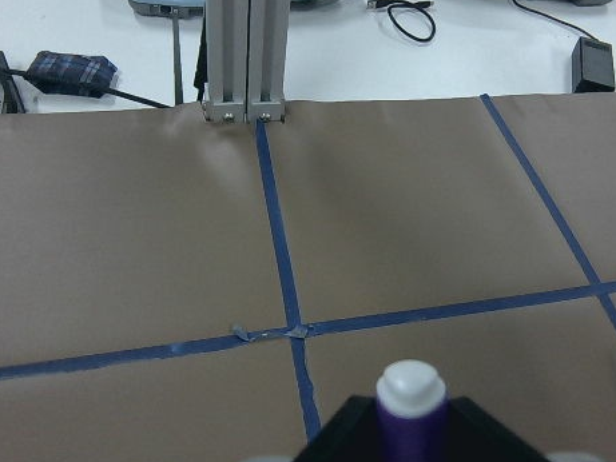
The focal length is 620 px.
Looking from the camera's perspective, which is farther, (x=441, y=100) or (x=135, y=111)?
(x=441, y=100)

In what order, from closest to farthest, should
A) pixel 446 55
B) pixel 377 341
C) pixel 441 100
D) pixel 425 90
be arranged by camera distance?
pixel 377 341 → pixel 441 100 → pixel 425 90 → pixel 446 55

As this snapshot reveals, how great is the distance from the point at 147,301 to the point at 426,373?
323 millimetres

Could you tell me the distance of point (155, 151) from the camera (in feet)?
1.711

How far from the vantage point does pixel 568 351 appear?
436 mm

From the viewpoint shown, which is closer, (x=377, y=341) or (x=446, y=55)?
(x=377, y=341)

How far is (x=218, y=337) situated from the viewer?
420 mm

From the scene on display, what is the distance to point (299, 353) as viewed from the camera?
418mm

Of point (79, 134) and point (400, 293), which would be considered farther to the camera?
point (79, 134)

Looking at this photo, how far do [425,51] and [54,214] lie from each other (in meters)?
0.514

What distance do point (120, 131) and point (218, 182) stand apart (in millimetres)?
99

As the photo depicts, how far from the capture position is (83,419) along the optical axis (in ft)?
1.246

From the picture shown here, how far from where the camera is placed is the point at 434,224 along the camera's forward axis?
1.640ft

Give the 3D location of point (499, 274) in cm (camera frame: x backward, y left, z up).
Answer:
(-47.4, -14.9, -3.4)

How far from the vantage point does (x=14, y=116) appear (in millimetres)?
531

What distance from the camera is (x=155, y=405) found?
0.388 metres

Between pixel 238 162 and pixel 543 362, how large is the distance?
0.934 feet

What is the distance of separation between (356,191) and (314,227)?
54mm

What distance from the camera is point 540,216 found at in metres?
0.517

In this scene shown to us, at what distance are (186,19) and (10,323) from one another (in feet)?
1.537

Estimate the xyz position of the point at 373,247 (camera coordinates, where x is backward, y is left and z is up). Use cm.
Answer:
(-47.9, -5.1, -1.3)

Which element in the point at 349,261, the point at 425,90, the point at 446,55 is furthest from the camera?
the point at 446,55

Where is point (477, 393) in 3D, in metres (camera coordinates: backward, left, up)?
(-0.410, -0.113, -0.108)
